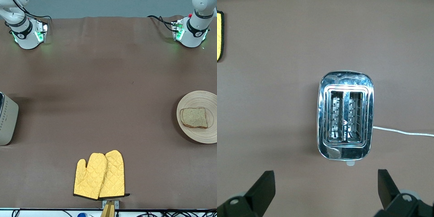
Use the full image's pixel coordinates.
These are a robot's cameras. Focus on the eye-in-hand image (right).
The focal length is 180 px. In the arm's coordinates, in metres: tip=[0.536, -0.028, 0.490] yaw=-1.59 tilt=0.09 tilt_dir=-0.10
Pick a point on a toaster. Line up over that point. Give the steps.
Toaster: pixel (346, 120)
Where the gripper would land: (332, 126)
Error right in the picture ≈ 0.039 m
Error up in the picture ≈ 0.021 m
Picture right, in the arm's axes = (cos(yaw), sin(yaw)) = (cos(-1.59), sin(-1.59)) = (-0.019, -1.000)
Picture up, in the arm's axes = (-sin(yaw), cos(yaw)) = (1.000, -0.019)
Move = error right * picture right + error up * picture up = 0.039 * (-0.019, -1.000) + 0.021 * (1.000, -0.019) = (0.020, -0.039) m
Goal = tip + move = (0.536, -0.028) + (0.020, -0.039) = (0.556, -0.067) m
Distance to move = sqrt(0.020^2 + (-0.039)^2) = 0.044 m
Lined up before the move (within 0.02 m)? 0.044 >= 0.02, so no
